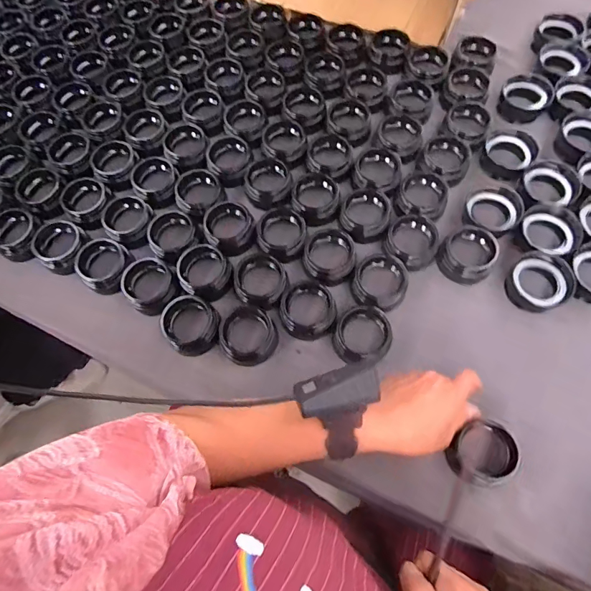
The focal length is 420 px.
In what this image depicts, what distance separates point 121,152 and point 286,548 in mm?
547

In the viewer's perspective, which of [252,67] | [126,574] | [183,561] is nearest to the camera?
[126,574]

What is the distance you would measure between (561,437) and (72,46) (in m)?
0.943

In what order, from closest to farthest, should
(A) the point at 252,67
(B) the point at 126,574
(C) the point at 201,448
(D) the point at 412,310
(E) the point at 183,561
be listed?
(B) the point at 126,574 < (E) the point at 183,561 < (C) the point at 201,448 < (D) the point at 412,310 < (A) the point at 252,67

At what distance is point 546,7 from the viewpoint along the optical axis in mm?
707

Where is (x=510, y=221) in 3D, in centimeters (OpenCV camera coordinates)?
(27.4, -9.4, 52.9)

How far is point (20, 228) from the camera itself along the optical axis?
1.926 feet

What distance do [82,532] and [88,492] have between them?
4.1 cm

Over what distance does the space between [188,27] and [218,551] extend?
77.0 cm

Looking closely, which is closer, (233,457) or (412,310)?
(233,457)

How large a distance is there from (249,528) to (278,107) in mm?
568

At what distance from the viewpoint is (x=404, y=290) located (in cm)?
49.5

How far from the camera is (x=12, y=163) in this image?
62.8cm

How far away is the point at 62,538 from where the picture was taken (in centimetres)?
21.2

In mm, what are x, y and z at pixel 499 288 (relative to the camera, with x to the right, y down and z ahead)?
(255, -9, 519)

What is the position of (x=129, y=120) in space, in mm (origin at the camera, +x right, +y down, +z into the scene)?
(-247, -260, 618)

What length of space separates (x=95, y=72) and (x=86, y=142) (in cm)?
15.2

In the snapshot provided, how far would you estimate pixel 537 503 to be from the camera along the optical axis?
16.67 inches

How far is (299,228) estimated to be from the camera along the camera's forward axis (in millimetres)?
528

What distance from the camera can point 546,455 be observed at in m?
0.450

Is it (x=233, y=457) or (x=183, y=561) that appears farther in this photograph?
(x=233, y=457)

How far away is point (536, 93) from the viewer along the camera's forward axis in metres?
0.600

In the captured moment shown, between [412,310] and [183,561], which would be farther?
[412,310]
